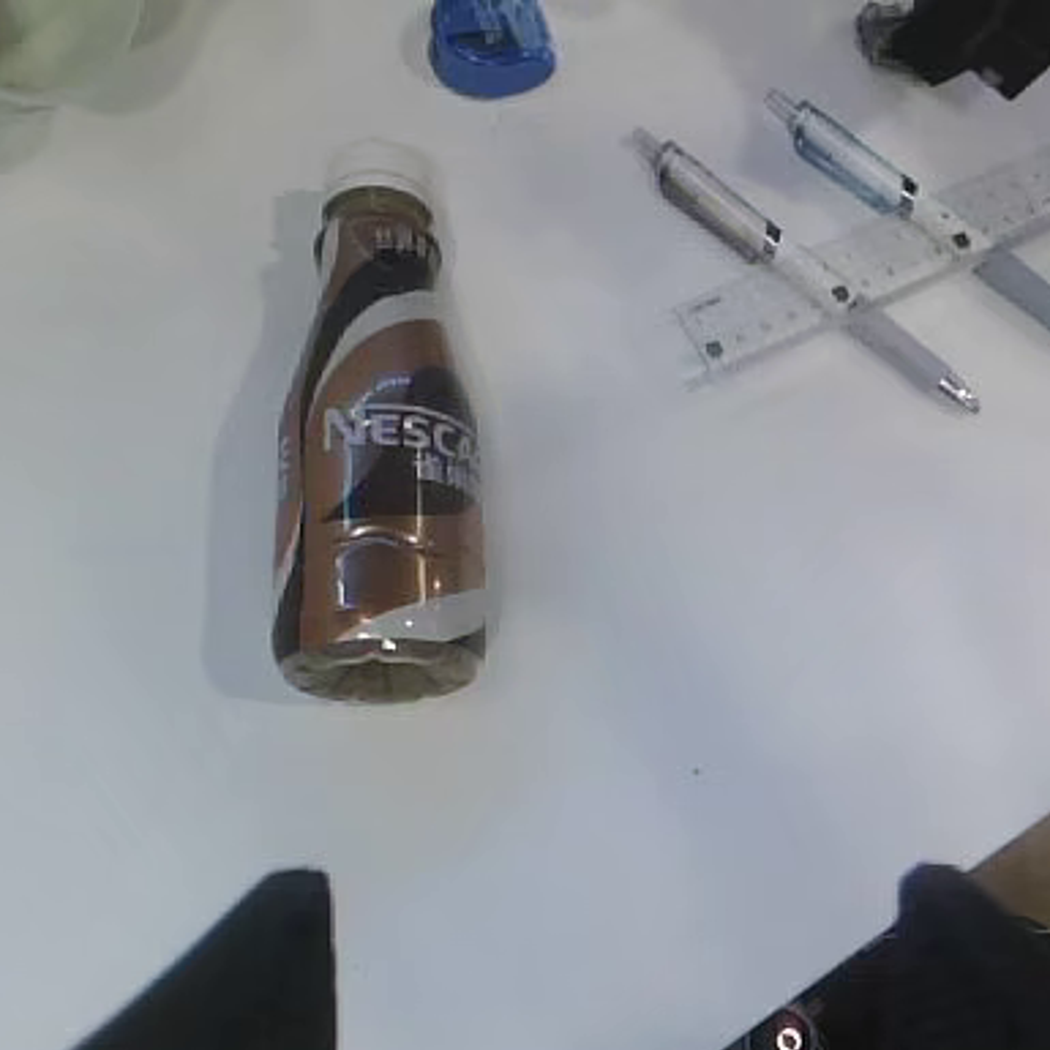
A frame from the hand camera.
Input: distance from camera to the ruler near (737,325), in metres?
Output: 0.439 metres
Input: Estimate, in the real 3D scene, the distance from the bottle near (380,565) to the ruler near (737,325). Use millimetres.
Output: 160 millimetres
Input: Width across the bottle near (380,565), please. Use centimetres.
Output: 5.1 centimetres
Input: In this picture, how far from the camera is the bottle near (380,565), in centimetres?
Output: 34.8 centimetres
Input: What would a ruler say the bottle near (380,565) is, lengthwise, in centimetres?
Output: 16.7 centimetres
